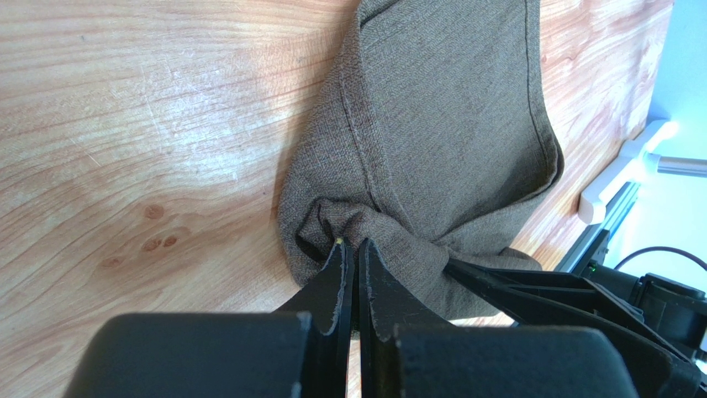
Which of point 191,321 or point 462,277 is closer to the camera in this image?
point 191,321

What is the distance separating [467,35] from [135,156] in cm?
17.2

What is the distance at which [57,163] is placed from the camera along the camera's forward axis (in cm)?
9.1

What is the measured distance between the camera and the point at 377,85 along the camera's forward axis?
0.162m

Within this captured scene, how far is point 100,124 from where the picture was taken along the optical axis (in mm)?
95

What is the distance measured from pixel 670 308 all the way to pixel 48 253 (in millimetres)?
553

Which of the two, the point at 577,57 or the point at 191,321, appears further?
the point at 577,57

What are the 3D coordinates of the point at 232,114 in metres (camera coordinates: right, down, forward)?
(-0.042, -0.029, 0.119)

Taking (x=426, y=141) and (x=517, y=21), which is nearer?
(x=426, y=141)

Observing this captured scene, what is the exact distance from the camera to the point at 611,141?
46.4 centimetres

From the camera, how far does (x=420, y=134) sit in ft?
0.621

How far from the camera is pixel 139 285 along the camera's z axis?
0.112 metres

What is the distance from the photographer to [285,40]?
12.4cm

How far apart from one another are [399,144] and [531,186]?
152 mm

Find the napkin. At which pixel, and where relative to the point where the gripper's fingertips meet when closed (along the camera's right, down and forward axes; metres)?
[448, 124], offset (0.052, -0.063, 0.053)

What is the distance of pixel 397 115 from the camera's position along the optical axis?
0.575 feet

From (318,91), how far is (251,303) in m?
0.088

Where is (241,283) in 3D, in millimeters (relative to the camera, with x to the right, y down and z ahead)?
(-45, 31, 138)
